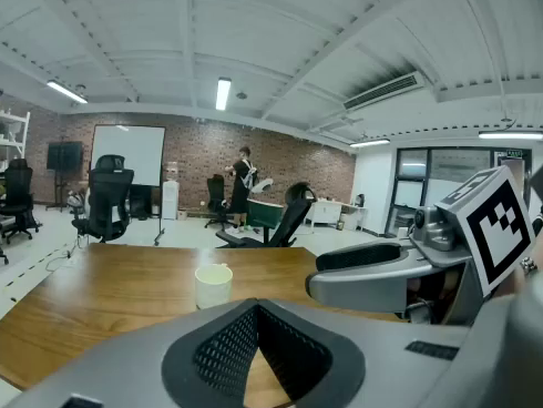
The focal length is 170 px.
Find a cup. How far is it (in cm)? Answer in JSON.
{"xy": [213, 285], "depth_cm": 33.8}
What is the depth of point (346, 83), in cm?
239.2
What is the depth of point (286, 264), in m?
0.659
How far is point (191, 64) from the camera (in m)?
2.040
